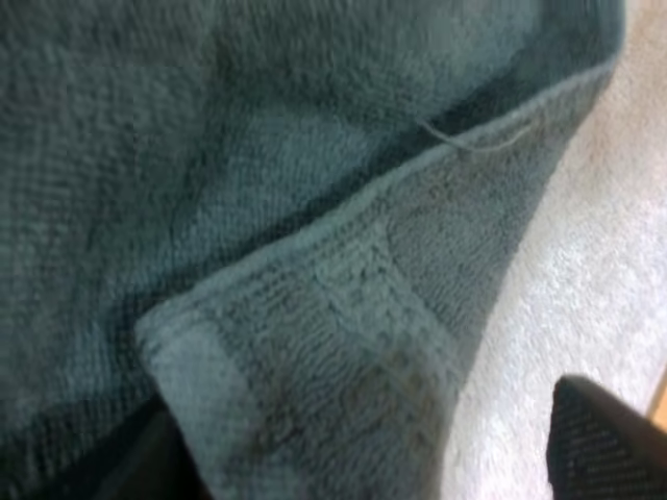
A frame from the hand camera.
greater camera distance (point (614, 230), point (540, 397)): point (614, 230)
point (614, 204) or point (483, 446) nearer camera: point (483, 446)
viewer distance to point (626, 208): 256 mm
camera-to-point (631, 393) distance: 259 mm
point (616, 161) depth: 250 mm
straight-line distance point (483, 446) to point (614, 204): 115 mm
